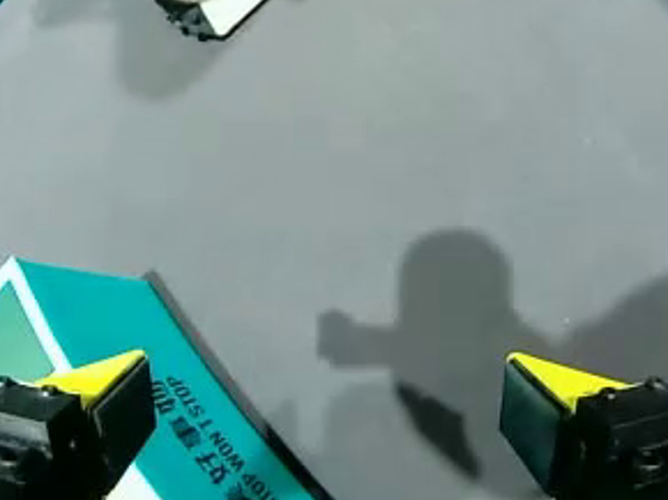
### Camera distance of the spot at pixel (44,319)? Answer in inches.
Roughly 8.0 in from the viewpoint.

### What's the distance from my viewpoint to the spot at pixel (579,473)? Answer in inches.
It's roughly 3.0 in from the lens.

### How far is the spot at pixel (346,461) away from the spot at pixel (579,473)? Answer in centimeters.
They're about 25.6 cm apart.

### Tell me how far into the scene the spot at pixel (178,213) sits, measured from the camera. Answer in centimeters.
Its depth is about 34.7 cm.

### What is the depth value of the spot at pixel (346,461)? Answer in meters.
Close to 0.309 m.

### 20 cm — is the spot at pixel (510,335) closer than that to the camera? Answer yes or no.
no

